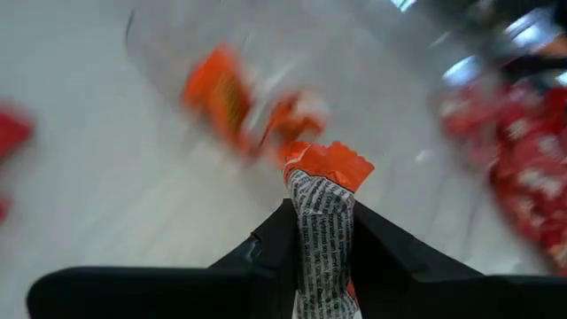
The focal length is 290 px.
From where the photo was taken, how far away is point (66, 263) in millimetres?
197

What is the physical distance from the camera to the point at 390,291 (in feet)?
0.204

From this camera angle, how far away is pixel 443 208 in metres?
0.340

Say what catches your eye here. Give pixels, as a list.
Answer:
- orange candy (325, 166)

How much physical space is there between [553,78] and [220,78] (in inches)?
21.51

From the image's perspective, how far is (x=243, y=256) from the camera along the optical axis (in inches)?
2.49

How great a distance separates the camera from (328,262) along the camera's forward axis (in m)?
0.083

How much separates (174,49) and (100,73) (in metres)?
0.073

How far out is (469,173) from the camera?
38.0cm

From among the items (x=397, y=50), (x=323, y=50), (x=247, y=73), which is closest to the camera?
(x=247, y=73)

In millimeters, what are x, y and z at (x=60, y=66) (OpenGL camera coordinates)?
(-195, 83, -245)

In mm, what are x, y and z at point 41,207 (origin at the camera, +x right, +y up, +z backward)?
(-176, -33, -204)

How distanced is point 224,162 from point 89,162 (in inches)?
4.20

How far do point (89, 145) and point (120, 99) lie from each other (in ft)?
0.163

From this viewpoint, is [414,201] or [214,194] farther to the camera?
[414,201]

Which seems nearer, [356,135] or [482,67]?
[356,135]

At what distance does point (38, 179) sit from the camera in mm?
210

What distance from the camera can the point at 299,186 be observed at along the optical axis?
0.093 m
